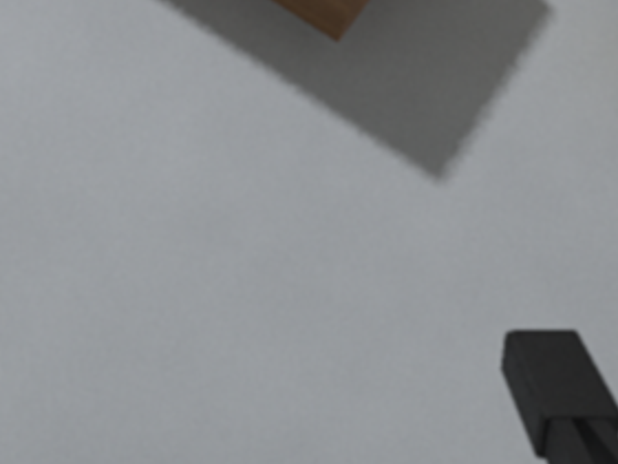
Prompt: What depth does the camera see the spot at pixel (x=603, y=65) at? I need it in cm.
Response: 20.3 cm

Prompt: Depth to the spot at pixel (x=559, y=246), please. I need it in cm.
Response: 19.0 cm

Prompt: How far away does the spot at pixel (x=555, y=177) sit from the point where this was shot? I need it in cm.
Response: 19.4 cm

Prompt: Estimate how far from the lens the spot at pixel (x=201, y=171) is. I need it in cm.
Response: 18.5 cm

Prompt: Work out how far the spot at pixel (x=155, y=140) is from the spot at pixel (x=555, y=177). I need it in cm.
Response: 7.7 cm

